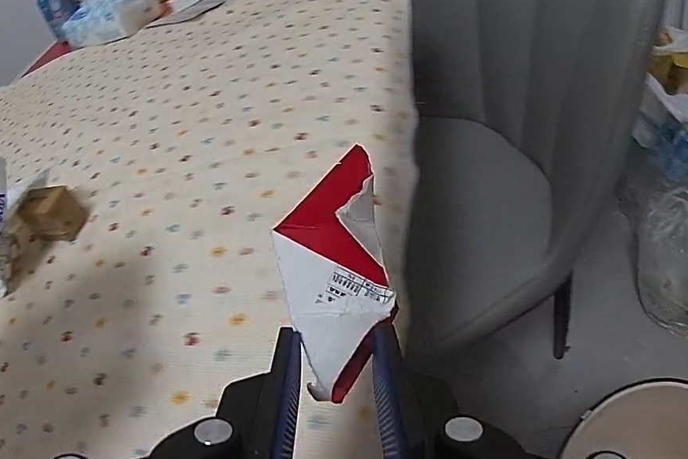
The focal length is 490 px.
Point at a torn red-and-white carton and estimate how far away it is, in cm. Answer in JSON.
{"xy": [329, 256], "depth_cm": 14.2}
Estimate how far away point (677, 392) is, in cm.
40.3
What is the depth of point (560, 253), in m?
0.530
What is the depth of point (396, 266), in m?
0.262
